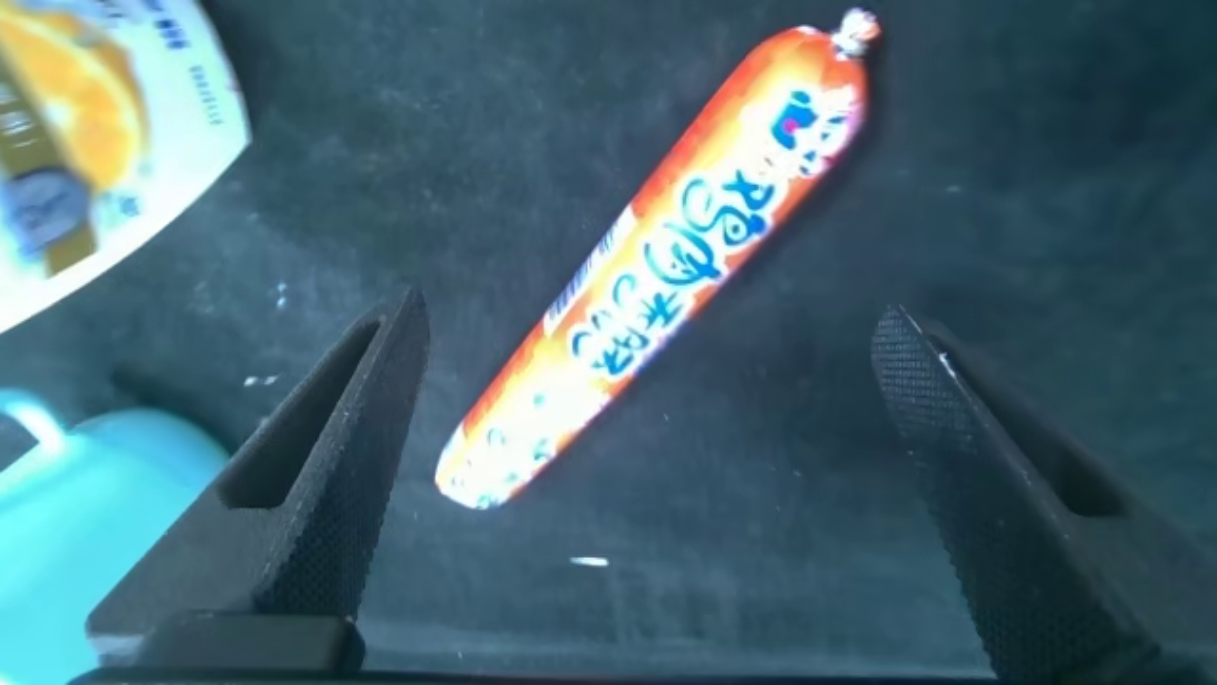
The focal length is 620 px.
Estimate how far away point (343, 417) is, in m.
0.100
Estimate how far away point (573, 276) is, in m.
0.170
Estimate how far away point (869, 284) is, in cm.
15.5
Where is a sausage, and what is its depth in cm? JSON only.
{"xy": [656, 276], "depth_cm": 13.9}
